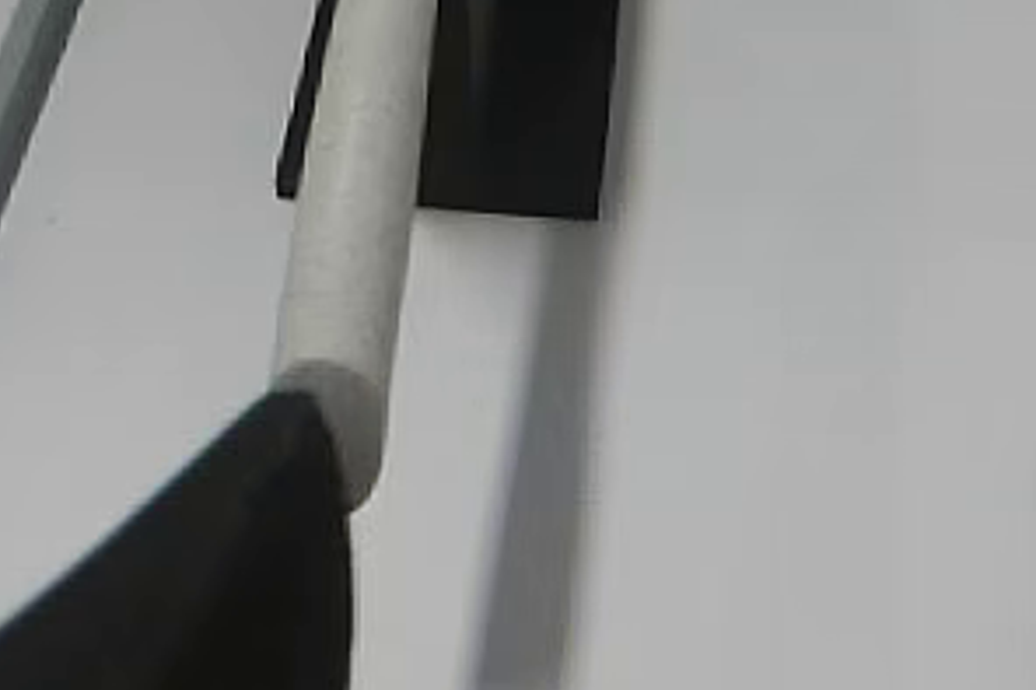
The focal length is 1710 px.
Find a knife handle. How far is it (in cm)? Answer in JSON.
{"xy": [365, 145], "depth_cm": 27.3}
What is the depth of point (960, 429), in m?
0.39
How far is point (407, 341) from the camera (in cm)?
39.0
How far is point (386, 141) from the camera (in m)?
0.28
